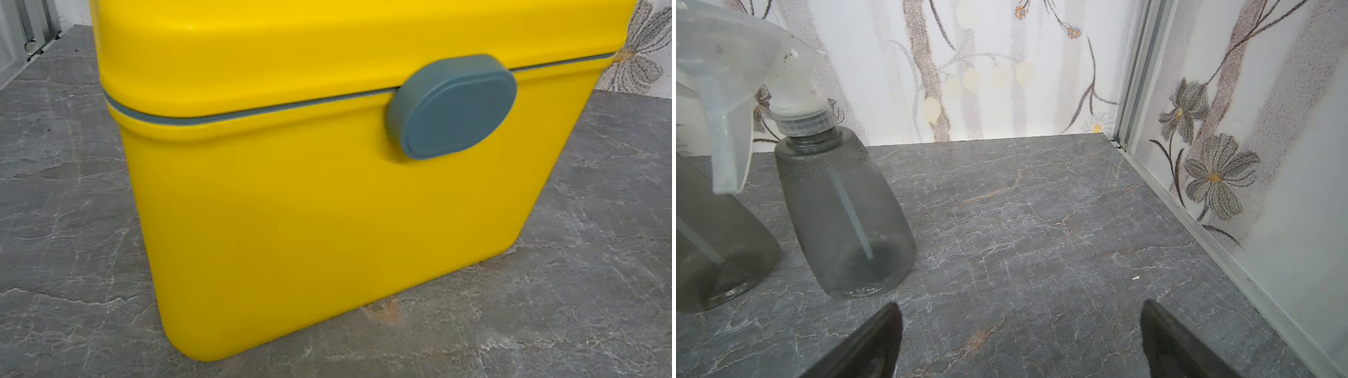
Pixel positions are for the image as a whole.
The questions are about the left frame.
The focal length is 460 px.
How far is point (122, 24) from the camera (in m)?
0.107
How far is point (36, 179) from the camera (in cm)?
26.3
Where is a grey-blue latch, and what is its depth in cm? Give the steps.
Position in the image: (453, 104)
Opposite edges: (392, 135), (513, 74)
Size in the image = sqrt((513 - 392)^2 + (135 - 74)^2) = 136 px
Real size: about 4.5 cm
Distance = focal length * real size / size in the image = 460 * 4.5 / 136 = 15.2 cm
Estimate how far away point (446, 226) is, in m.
0.211
